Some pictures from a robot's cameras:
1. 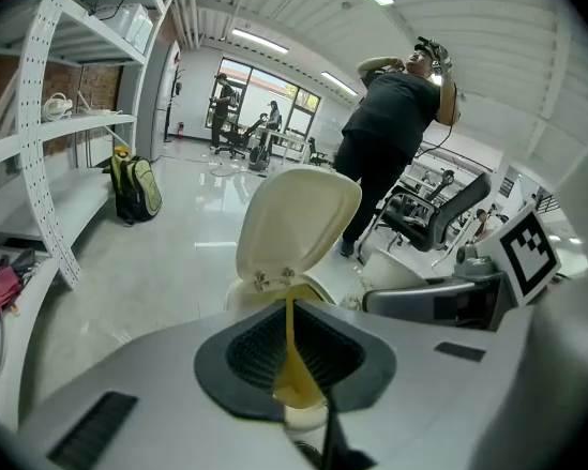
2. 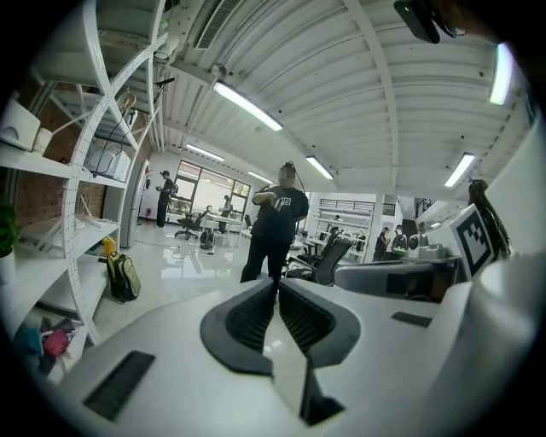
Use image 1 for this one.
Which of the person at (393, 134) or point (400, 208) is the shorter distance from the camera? The person at (393, 134)
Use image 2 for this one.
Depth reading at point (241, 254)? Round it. 10 ft
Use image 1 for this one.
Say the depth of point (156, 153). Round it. 5 ft
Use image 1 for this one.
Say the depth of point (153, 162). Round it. 5 ft
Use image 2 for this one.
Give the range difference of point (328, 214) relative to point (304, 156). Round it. 5 ft
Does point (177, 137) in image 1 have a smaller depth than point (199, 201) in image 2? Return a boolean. True
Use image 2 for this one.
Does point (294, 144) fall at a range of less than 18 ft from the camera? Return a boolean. True
